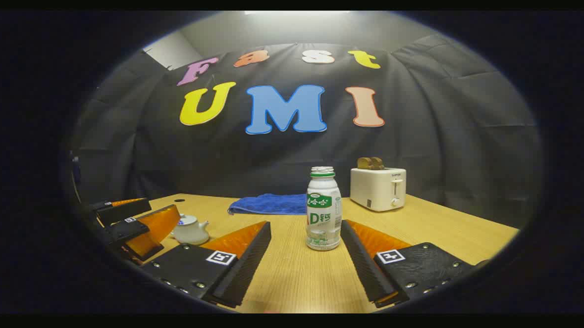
estimated 3D distance, the point at (383, 257) to the point at (233, 181) (millimeters) = 682
the point at (383, 196) observed depth (millimeters) = 390
camera range to the point at (403, 118) (millimeters) = 585
nearer of the point at (208, 229) and the point at (332, 79) = point at (208, 229)
how much farther the point at (233, 181) is than the point at (383, 257) (millimeters) = 596
the point at (351, 79) depth from viewpoint (millimeters) = 607
